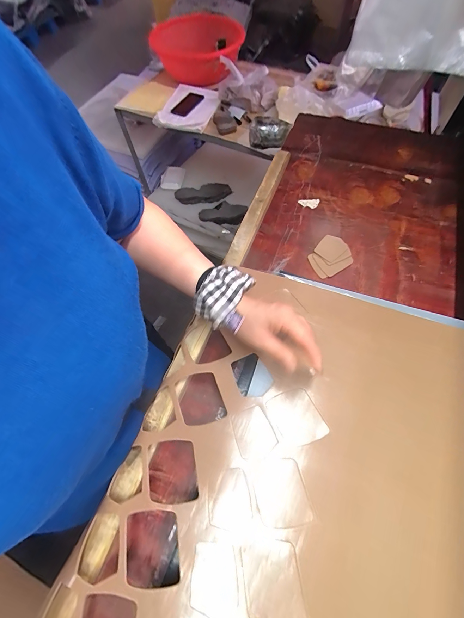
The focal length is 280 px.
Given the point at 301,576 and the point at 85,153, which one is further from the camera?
the point at 301,576

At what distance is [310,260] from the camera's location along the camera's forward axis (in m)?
0.539

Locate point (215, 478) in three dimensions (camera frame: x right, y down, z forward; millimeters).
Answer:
(-19, 206, 336)

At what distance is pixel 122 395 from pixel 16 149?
0.189 m

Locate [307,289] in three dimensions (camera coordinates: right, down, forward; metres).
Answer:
(0.122, -0.031, 0.450)

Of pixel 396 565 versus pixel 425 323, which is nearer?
pixel 396 565

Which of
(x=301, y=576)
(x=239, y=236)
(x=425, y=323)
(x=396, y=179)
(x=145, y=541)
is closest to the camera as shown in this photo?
(x=301, y=576)

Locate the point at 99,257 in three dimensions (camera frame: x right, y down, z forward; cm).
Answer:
(-10.5, -4.1, 21.9)

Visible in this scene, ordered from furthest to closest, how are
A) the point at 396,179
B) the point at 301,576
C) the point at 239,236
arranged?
the point at 396,179
the point at 239,236
the point at 301,576

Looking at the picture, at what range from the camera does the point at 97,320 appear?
211 millimetres

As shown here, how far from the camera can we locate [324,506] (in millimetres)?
324

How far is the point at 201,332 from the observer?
1.481ft

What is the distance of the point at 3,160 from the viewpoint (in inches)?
6.57

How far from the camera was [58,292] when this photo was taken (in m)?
0.192

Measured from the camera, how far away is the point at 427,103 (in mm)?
901

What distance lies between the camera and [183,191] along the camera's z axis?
1.492 metres

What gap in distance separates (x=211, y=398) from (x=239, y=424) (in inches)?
2.87

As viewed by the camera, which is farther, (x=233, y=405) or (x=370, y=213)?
(x=370, y=213)

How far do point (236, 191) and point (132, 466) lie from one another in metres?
1.500

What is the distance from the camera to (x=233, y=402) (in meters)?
0.377

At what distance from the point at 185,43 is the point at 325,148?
3.407ft

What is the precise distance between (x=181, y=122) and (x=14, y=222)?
1165 millimetres

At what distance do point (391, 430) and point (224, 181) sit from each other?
1536 mm
